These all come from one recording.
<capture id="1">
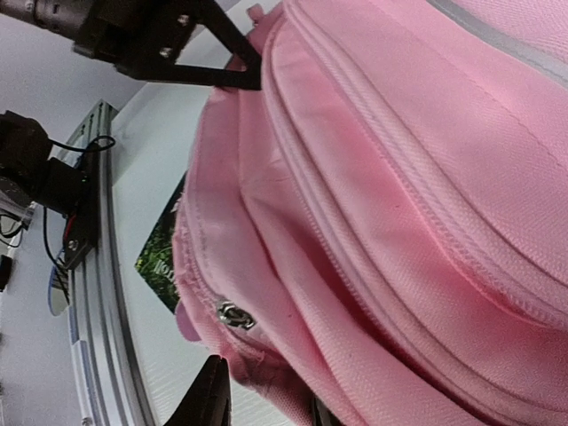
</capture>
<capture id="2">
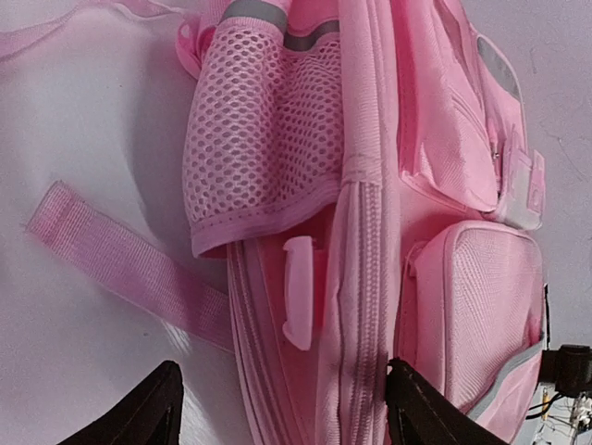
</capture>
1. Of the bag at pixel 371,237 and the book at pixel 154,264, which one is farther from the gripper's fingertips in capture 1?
the book
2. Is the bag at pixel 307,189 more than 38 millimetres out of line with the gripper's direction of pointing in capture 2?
yep
